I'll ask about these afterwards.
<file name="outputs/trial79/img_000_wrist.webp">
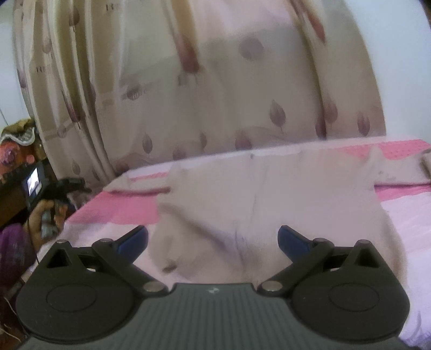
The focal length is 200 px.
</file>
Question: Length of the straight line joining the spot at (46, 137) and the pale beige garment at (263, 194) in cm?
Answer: 114.0 cm.

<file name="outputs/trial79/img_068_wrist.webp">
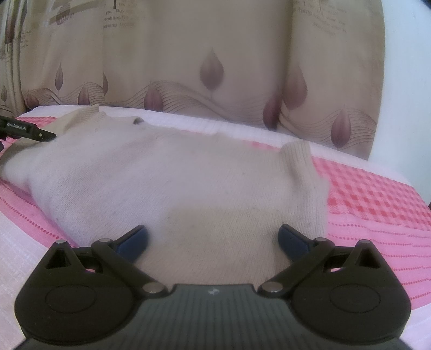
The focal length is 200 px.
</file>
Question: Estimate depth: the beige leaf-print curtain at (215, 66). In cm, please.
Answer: 37.5 cm.

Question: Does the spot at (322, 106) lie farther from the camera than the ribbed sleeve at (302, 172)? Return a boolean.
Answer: True

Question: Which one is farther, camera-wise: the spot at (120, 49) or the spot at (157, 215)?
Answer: The spot at (120, 49).

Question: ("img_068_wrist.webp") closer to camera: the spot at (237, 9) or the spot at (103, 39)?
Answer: The spot at (237, 9).

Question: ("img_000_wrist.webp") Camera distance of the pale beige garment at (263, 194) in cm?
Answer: 38.2 cm.

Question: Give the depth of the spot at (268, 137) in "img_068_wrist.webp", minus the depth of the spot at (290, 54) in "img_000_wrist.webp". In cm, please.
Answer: -10.5 cm.

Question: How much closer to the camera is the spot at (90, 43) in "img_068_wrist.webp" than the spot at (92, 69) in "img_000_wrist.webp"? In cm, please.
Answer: 20.1 cm.

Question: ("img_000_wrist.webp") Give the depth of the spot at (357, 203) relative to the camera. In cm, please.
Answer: 27.7 cm.

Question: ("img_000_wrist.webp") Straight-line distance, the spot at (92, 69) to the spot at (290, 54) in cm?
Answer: 71.3 cm.

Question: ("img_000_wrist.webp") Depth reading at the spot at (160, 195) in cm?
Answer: 50.8 cm.

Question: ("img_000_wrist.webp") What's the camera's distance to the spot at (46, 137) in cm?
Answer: 79.1 cm.

